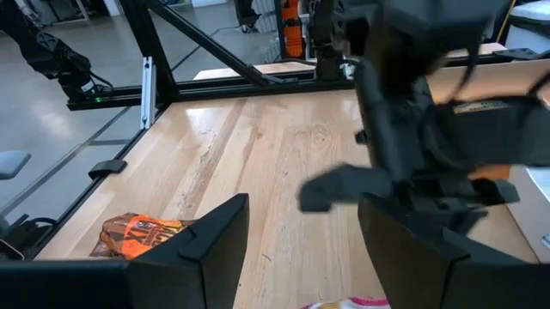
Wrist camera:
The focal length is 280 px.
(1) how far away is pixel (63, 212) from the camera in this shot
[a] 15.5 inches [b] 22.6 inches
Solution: [a] 15.5 inches
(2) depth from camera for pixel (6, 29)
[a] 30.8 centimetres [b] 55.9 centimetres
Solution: [b] 55.9 centimetres
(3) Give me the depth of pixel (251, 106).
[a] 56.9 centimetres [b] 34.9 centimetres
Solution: [a] 56.9 centimetres
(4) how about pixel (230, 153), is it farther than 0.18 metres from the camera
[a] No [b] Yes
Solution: [b] Yes
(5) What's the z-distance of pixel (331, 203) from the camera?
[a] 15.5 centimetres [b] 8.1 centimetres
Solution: [a] 15.5 centimetres
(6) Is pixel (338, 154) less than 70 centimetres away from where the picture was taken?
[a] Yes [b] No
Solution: [a] Yes
